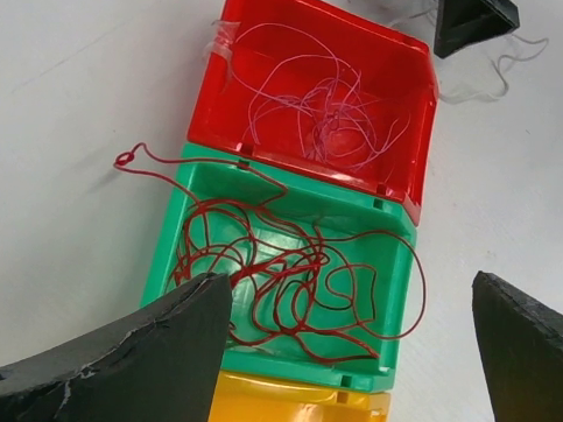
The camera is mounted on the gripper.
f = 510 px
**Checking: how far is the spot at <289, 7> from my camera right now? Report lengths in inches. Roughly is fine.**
13 inches

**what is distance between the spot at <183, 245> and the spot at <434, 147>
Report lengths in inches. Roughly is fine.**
9 inches

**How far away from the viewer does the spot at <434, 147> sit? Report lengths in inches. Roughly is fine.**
17 inches

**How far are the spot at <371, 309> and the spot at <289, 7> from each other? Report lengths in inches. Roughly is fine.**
8 inches

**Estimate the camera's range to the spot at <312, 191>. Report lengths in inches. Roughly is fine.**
12 inches

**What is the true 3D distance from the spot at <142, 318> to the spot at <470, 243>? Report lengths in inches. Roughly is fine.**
15 inches

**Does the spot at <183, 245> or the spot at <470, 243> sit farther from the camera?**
The spot at <470, 243>

